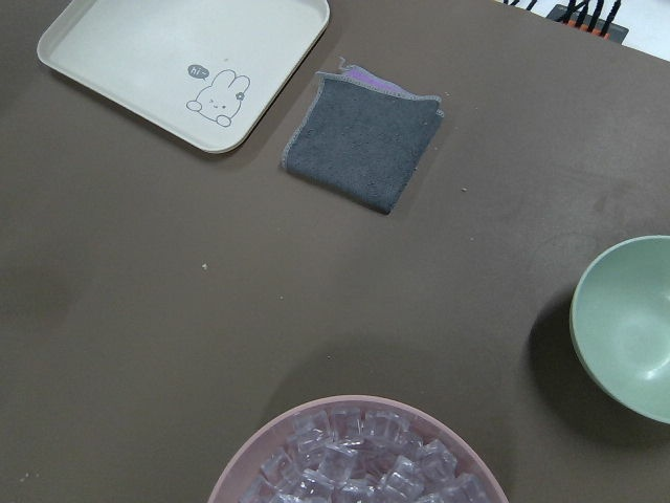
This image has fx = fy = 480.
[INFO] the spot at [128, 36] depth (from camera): 57.3 cm
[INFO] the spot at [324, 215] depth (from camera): 46.5 cm
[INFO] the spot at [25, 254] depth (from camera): 49.7 cm
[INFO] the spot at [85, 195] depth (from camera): 51.0 cm
